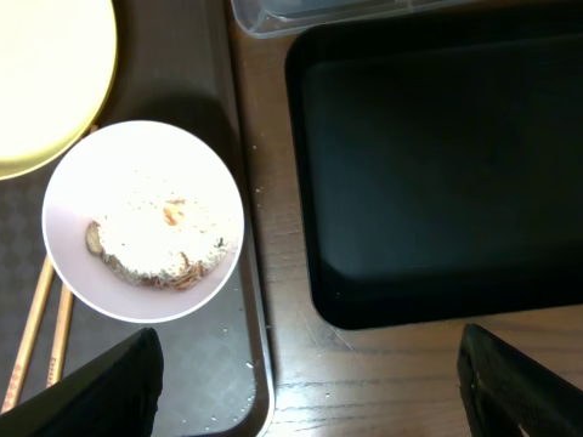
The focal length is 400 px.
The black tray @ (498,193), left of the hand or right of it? right
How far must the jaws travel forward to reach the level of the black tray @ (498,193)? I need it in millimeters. roughly 190 millimeters
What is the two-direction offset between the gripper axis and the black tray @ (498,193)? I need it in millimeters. 138 millimeters right, 30 millimeters down
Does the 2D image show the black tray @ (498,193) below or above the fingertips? above
